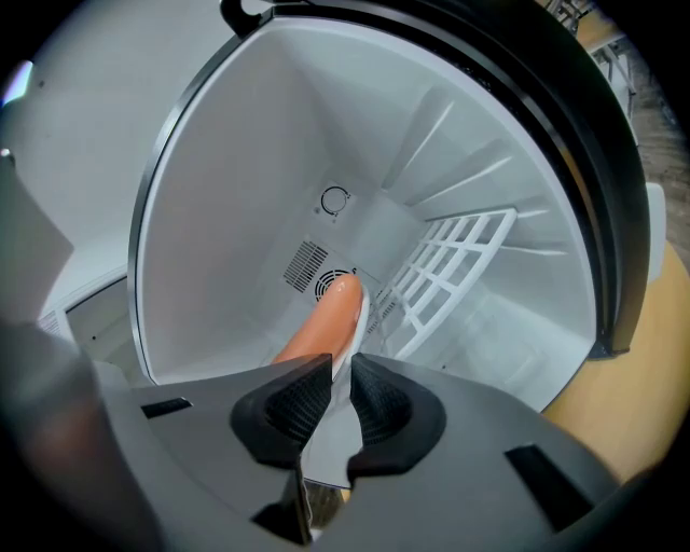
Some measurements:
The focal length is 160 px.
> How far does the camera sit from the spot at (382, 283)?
The spot at (382, 283) sits about 26.7 cm away.
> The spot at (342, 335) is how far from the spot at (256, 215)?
It comes to 16.1 cm.
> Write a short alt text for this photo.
Gripper reaching into a white appliance
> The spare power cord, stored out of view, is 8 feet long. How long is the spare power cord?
8 feet
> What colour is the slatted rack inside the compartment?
The slatted rack is white.
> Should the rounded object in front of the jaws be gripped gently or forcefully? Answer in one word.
Gently
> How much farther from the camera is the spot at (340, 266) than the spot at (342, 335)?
13.0 cm, approximately.
